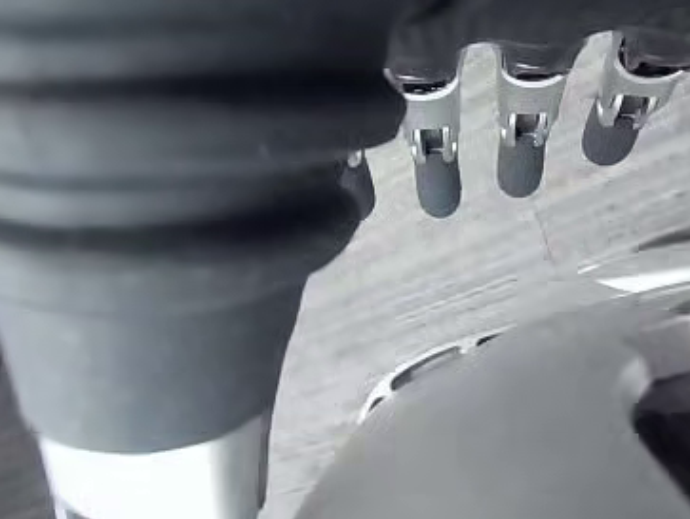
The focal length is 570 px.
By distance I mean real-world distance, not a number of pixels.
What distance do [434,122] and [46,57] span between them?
14.1 cm

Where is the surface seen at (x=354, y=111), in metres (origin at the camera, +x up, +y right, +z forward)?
(0.015, 0.001, 0.062)

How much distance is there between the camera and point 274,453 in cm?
78.7

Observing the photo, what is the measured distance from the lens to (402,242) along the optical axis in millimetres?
693

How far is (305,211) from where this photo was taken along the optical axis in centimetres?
6.3

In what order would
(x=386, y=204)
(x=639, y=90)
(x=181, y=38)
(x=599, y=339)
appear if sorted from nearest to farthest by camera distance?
(x=181, y=38), (x=599, y=339), (x=639, y=90), (x=386, y=204)

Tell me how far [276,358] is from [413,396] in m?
0.044

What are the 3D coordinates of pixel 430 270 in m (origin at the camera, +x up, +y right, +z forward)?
(-0.015, 0.103, 0.678)

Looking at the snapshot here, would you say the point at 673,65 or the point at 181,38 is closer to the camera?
the point at 181,38

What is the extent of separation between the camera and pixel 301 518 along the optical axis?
8.5 cm

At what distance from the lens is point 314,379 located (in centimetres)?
75.6

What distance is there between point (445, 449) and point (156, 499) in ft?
0.155

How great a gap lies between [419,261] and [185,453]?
2.064ft

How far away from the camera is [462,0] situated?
0.080 metres

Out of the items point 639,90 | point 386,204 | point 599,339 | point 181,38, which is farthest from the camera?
point 386,204

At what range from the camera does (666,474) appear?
85 millimetres

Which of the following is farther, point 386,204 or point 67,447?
point 386,204

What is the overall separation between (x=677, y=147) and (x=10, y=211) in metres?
0.631

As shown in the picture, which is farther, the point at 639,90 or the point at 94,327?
the point at 639,90

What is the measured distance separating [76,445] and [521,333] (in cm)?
9.0

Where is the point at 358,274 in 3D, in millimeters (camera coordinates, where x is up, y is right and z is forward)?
(-21, 18, 721)

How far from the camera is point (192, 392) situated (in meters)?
0.062

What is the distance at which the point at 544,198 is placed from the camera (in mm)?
614
